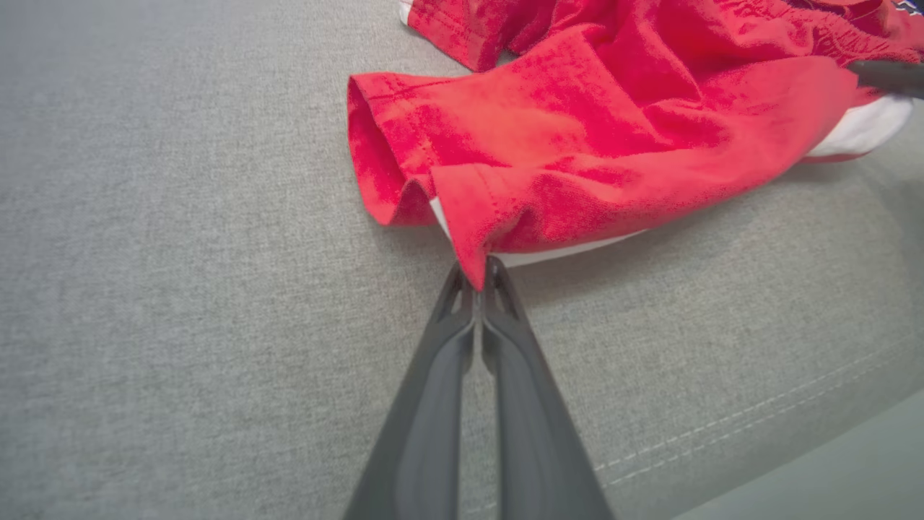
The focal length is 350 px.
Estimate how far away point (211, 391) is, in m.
0.111
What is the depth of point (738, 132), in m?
0.153
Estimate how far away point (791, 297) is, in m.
0.162
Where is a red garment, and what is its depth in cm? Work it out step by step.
Location: (662, 102)
Endpoints: (350, 144), (816, 144)
Span in pixels = 816 - 350 = 466 px
Actual span ≈ 21.6 cm
Depth = focal length * actual span / span in pixels = 350 * 21.6 / 466 = 16.2 cm
